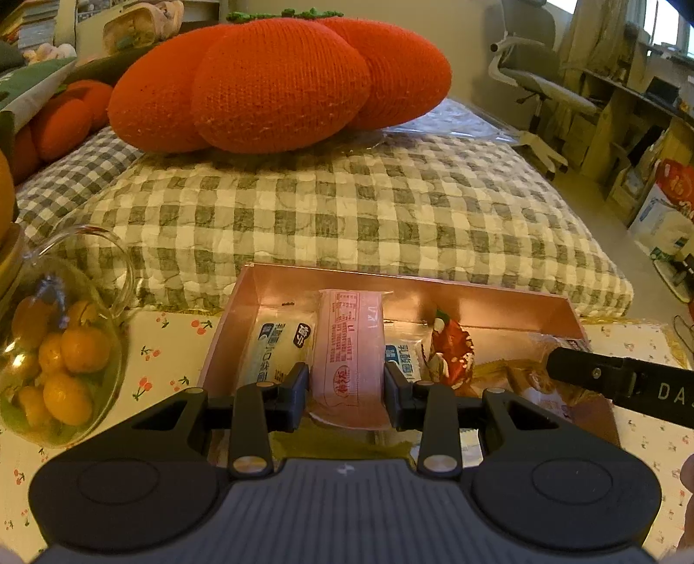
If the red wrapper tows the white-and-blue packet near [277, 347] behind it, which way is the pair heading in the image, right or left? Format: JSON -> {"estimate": "right"}
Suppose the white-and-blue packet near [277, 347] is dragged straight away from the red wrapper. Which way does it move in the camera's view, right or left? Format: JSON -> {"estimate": "left"}
